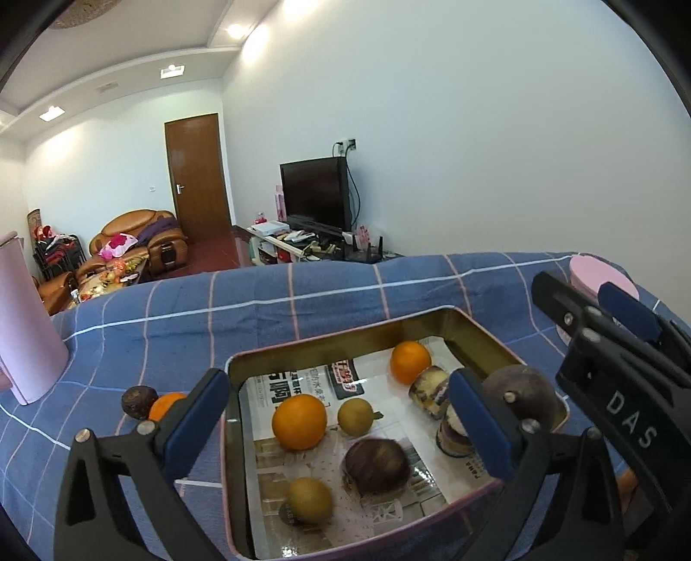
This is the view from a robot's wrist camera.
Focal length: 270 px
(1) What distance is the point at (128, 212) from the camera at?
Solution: 108.7 inches.
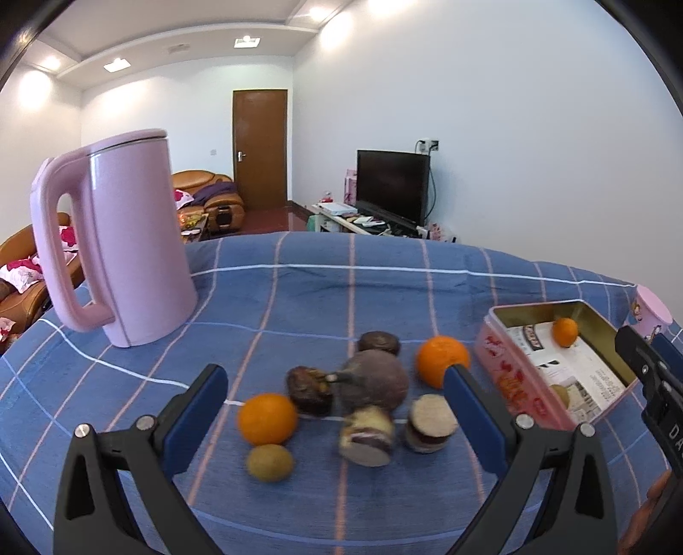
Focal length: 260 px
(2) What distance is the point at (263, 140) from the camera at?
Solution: 139.1 inches.
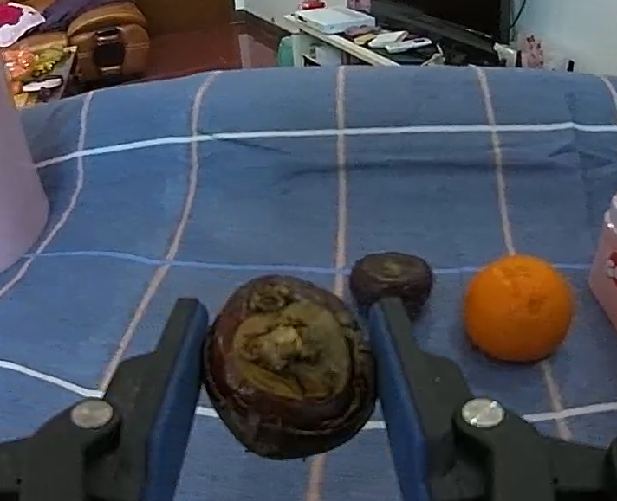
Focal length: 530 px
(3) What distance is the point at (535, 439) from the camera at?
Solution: 2.9 inches.
